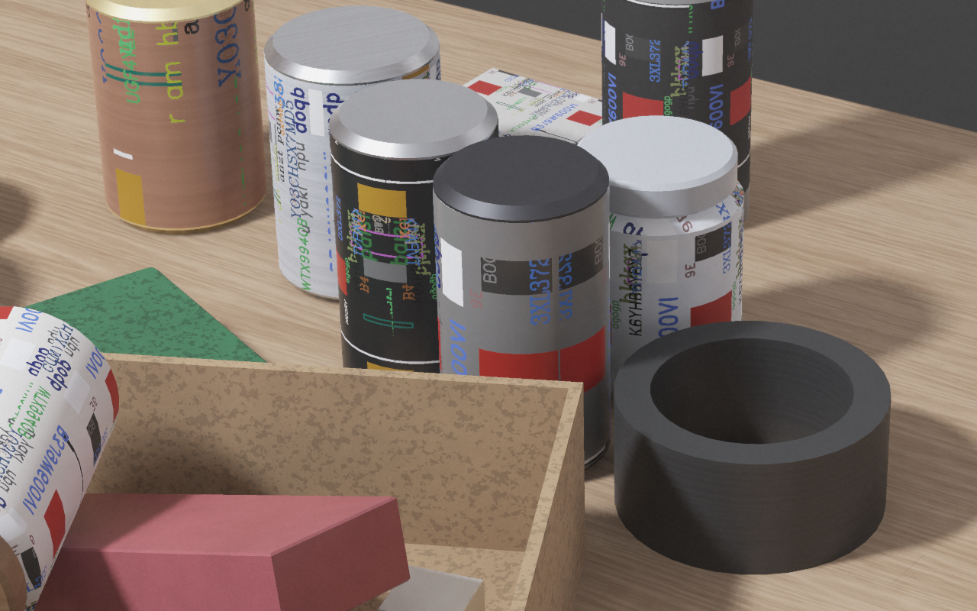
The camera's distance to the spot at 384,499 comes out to 98 centimeters.
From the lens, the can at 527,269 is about 107 centimeters away.
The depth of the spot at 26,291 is 126 centimeters.
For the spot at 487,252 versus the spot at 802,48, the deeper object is the spot at 802,48.
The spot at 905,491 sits 111 centimeters from the camera.
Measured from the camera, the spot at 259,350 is 121 centimeters away.
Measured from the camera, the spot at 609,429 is 113 centimeters away.
